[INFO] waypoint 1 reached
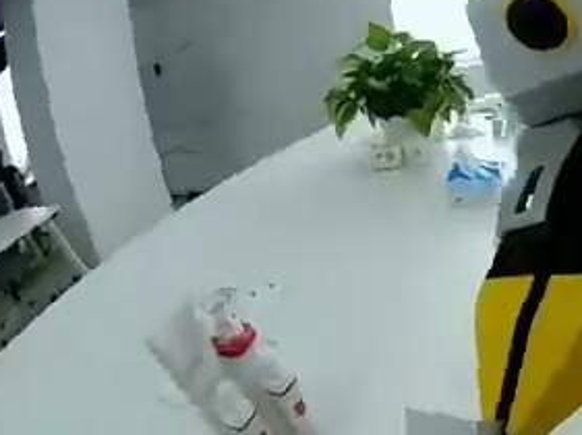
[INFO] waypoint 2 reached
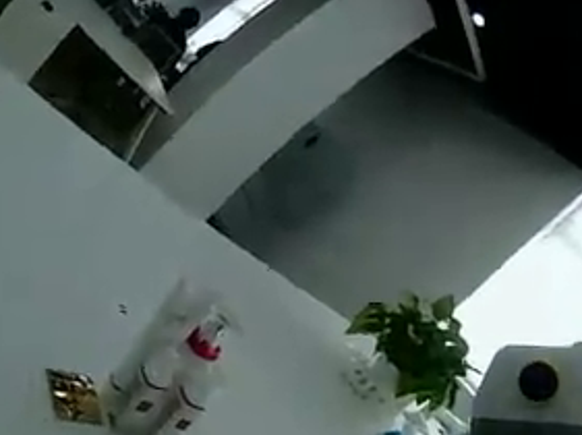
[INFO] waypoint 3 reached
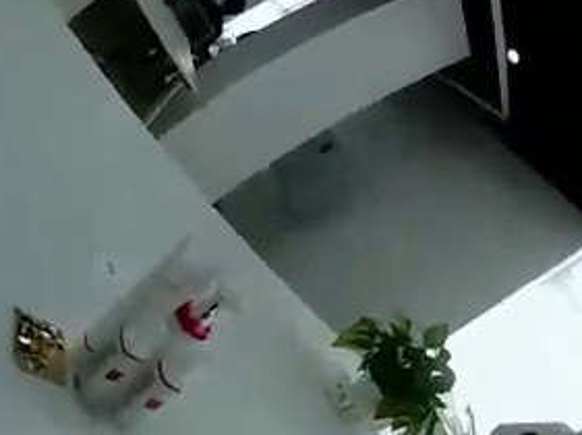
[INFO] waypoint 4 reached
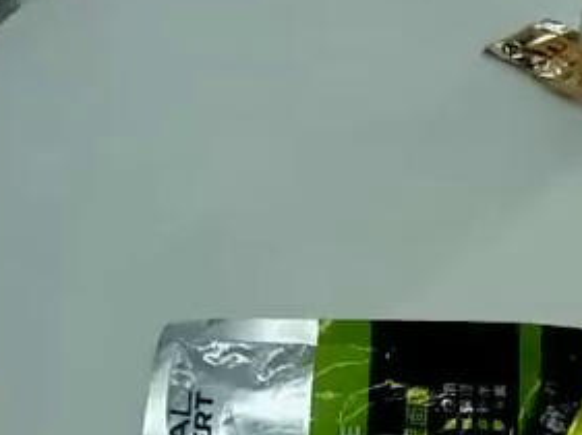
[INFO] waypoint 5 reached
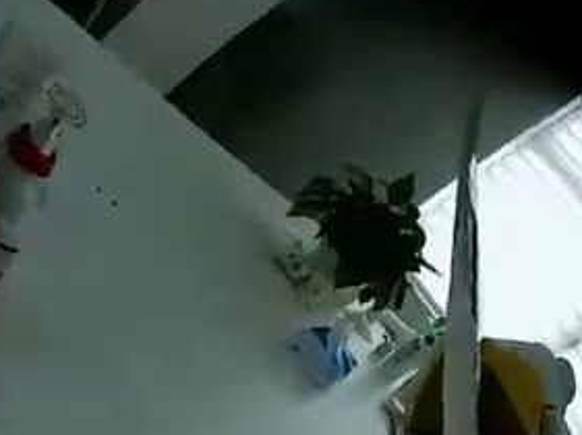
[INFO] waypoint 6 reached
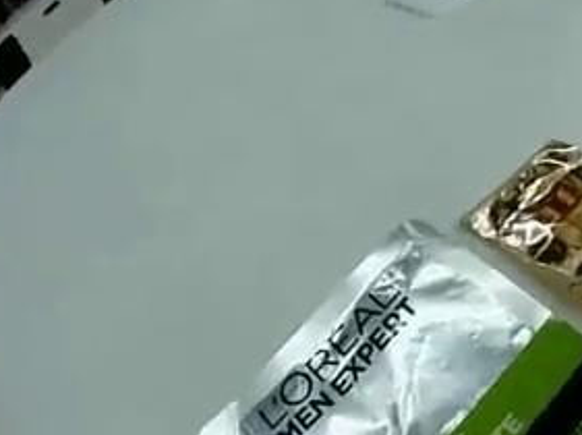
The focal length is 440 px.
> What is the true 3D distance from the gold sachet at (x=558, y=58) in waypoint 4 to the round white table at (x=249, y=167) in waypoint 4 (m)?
0.17
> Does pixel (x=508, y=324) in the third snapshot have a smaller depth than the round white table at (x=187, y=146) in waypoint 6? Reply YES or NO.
NO.
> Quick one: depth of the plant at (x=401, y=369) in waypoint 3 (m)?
1.06
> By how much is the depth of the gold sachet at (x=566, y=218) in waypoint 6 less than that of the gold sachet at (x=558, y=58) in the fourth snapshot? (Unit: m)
0.05
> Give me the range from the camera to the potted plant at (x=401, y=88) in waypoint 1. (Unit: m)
1.03
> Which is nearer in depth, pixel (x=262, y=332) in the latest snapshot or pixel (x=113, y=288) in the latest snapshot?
pixel (x=262, y=332) in the latest snapshot
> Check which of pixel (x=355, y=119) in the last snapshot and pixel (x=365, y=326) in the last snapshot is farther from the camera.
pixel (x=355, y=119) in the last snapshot
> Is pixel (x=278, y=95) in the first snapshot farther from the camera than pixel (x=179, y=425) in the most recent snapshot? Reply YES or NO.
YES.
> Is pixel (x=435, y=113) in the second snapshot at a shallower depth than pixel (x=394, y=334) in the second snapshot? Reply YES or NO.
NO.
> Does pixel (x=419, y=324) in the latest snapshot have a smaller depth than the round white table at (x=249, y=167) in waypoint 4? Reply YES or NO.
YES.
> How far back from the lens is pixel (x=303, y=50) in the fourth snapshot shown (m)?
0.24
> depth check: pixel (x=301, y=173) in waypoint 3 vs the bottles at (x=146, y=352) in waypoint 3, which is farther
pixel (x=301, y=173) in waypoint 3
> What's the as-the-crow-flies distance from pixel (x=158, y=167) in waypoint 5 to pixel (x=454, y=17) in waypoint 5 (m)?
2.82
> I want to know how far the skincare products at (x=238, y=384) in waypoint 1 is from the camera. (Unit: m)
0.37
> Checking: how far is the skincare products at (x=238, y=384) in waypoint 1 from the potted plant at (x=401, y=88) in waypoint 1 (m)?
0.87
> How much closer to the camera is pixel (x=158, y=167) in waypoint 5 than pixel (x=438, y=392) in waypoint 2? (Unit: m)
0.28
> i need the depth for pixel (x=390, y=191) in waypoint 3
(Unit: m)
3.29
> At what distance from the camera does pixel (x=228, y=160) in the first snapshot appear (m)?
3.40
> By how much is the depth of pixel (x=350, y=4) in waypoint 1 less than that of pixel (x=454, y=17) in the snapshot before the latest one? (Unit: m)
0.44
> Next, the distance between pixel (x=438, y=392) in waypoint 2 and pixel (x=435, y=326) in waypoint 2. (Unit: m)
0.19
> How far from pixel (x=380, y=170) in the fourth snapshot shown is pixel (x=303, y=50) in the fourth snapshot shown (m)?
0.11
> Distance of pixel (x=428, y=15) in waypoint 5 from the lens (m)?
2.97
